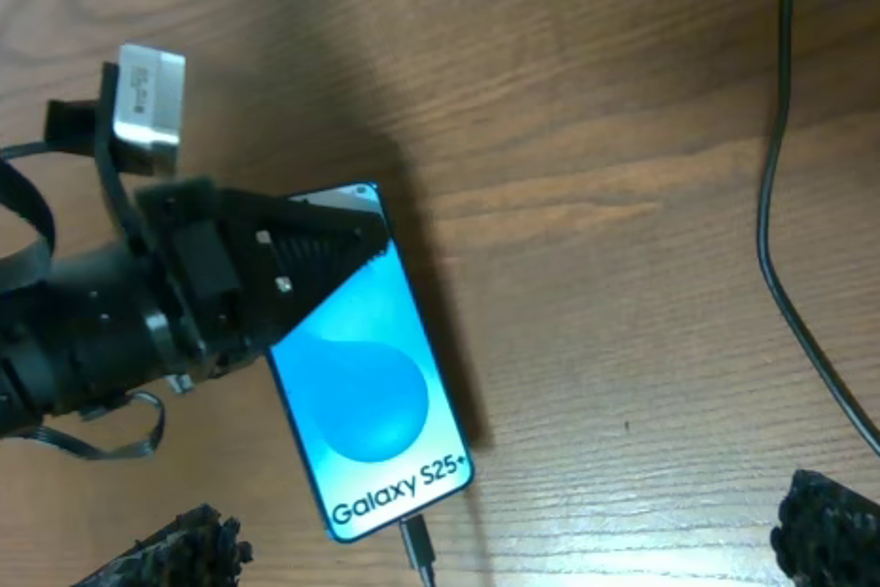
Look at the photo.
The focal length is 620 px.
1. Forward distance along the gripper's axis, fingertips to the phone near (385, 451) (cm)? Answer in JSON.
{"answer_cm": 16.4}
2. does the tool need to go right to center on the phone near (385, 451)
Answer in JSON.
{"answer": false}
